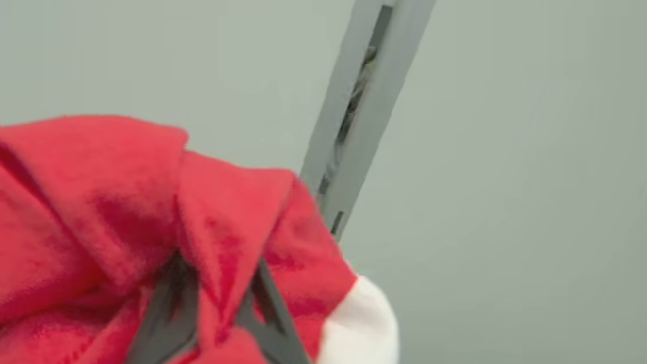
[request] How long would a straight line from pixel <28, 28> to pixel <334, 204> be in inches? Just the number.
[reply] 15.8
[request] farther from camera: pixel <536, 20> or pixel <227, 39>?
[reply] pixel <536, 20>
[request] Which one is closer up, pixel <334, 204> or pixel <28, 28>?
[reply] pixel <28, 28>
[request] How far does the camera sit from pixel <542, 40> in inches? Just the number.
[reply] 25.2
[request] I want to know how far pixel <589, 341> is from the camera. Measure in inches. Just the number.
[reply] 34.5
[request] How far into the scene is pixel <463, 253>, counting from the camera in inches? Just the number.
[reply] 28.8
